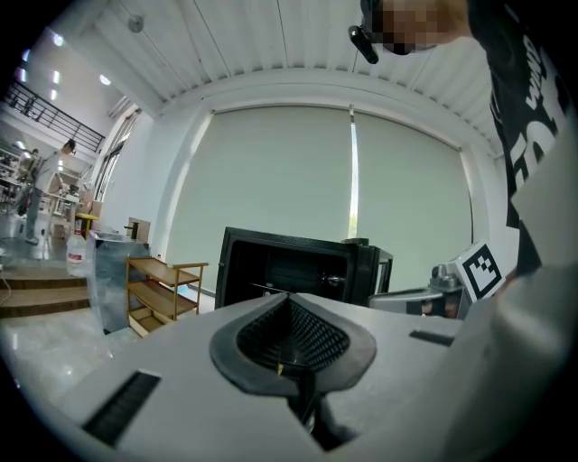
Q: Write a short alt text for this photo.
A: A fisheye view from a gripper facing a black box-shaped appliance in front of pale window blinds, with a person at the right edge.
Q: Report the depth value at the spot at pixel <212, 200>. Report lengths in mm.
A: It's 1226 mm away.
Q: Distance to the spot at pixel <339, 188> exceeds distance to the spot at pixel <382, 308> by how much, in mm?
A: The spot at pixel <339, 188> is 963 mm farther back.
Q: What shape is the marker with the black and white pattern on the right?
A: The marker is square, and it appears tilted in the view.
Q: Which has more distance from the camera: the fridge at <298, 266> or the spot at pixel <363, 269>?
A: The fridge at <298, 266> sits farther back.
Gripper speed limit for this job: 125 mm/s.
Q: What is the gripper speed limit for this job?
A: The gripper speed limit is 125 mm/s.
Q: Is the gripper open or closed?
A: It looks closed.
